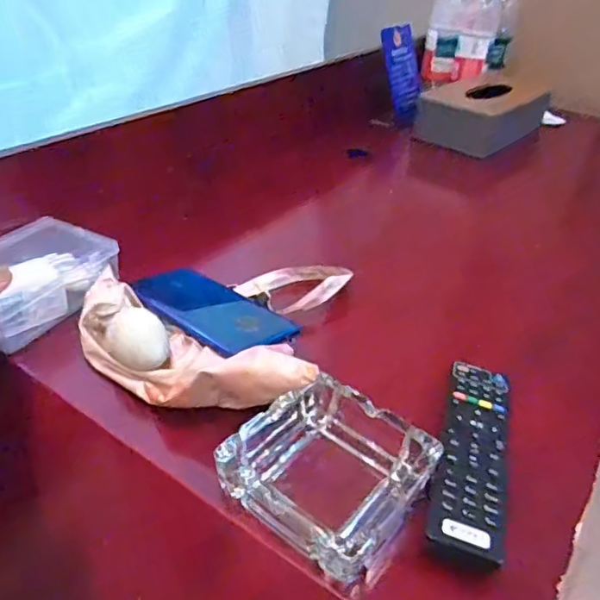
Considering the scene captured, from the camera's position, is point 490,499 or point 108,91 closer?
point 490,499

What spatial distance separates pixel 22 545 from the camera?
0.440 m

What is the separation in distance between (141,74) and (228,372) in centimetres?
64.8

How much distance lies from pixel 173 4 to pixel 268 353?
721 mm

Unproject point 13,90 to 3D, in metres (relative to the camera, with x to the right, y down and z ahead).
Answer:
(-0.347, -0.254, 0.684)

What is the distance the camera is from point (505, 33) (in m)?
1.012

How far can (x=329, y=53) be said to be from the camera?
4.905 ft

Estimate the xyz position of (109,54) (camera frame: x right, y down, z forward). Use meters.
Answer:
(-0.265, -0.342, 0.788)

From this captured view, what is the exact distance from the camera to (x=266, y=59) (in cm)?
105.7

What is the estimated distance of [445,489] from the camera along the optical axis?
338 mm

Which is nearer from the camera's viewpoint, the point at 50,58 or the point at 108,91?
the point at 50,58

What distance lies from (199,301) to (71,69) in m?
0.443

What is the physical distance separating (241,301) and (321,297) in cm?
7.0

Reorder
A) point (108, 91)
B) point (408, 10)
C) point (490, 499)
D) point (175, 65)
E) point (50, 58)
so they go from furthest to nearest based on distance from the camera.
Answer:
point (408, 10), point (175, 65), point (108, 91), point (50, 58), point (490, 499)

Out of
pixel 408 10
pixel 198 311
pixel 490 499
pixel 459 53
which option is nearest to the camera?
pixel 490 499

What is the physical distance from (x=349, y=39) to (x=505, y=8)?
0.550 m

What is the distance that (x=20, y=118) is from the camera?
69.9 centimetres

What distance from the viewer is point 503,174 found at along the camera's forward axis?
1054 millimetres

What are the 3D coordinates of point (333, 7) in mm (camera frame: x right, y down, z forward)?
(84, -742, 1432)

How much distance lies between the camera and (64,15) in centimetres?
69.1

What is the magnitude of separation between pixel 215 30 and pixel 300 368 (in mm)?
798

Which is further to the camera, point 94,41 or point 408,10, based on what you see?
point 408,10

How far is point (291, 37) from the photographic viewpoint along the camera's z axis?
3.523ft
